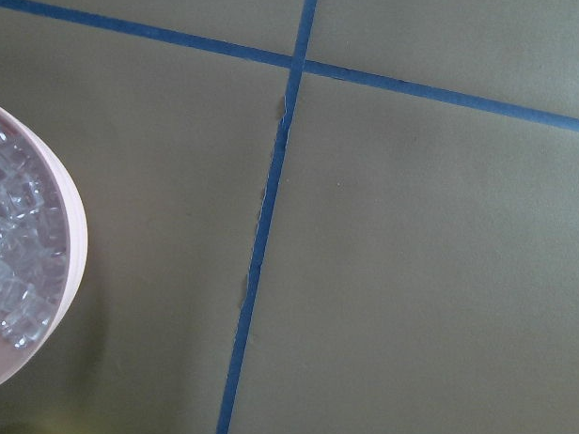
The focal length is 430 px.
Input: how far away is pixel x=534, y=244 from pixel x=528, y=239
Report lengths in cm.
Output: My estimate is 0.7 centimeters.
Input: At what distance from the camera does pixel x=534, y=244 appear, in cm?
Output: 36.8 centimeters from the camera.
Input: Give me the depth of pixel x=268, y=180. Report lengths in cm.
Output: It's roughly 35.9 centimeters from the lens.
Input: What's the depth of pixel x=252, y=85 in this frame, in cm?
Output: Maybe 35.5 centimeters.
Input: Give me the range from the camera to pixel x=214, y=160. Report lengths in cm.
Output: Roughly 35.6 centimeters from the viewpoint.
Input: How much distance lies between pixel x=441, y=22 and pixel x=214, y=160, point to point, in cm?
Output: Looks like 22.1 centimeters.
Input: From this vantage point, how far off is pixel x=133, y=414, in cm?
Output: Pixel x=133, y=414 sits about 36.0 centimeters away.
